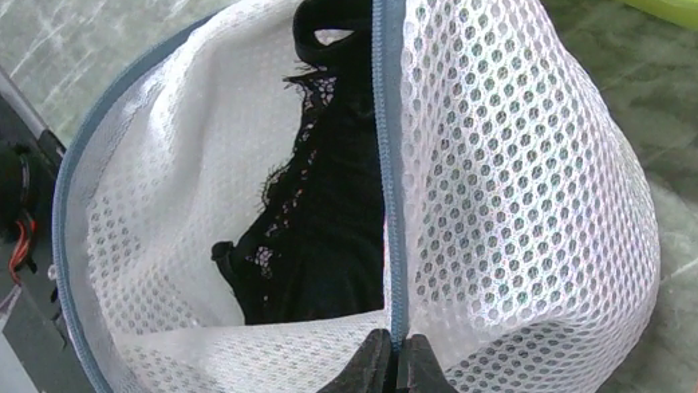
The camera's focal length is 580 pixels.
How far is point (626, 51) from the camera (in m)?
0.226
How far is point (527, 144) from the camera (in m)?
0.139
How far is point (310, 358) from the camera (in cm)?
16.8
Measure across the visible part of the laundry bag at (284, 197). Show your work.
Real size ~ 17.7 cm
Opposite edges: (53, 211), (643, 177)
Size in pixels = sqrt((643 - 53)**2 + (211 - 177)**2) = 591 px
